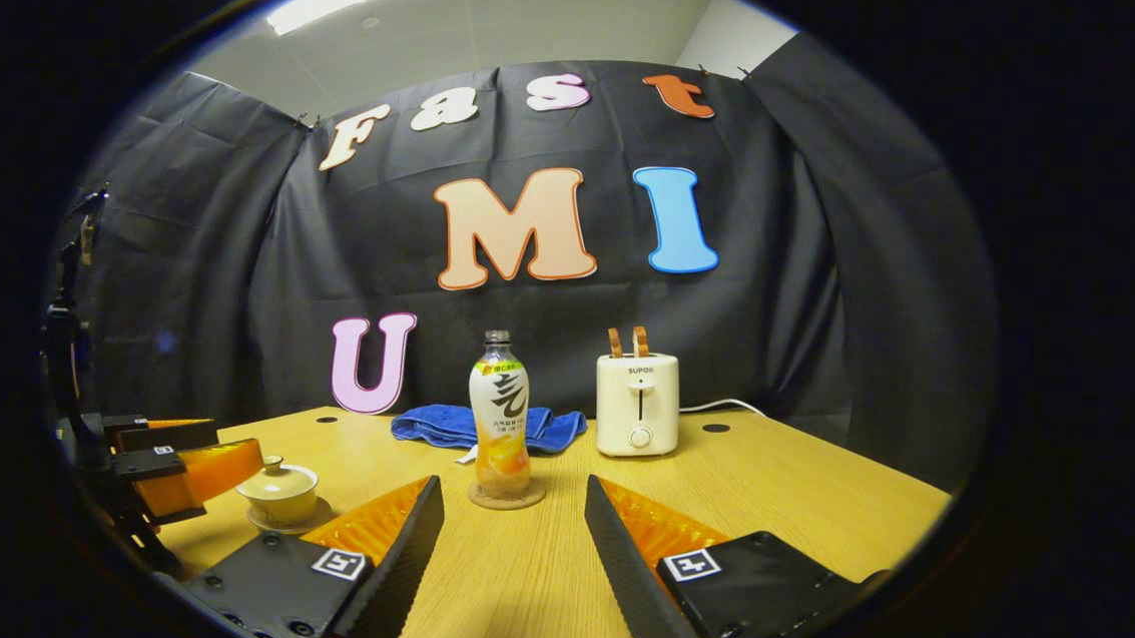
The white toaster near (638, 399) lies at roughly 39.9 centimetres from the camera.
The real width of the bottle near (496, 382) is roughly 5.3 centimetres.
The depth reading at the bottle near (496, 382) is 30.2 centimetres.
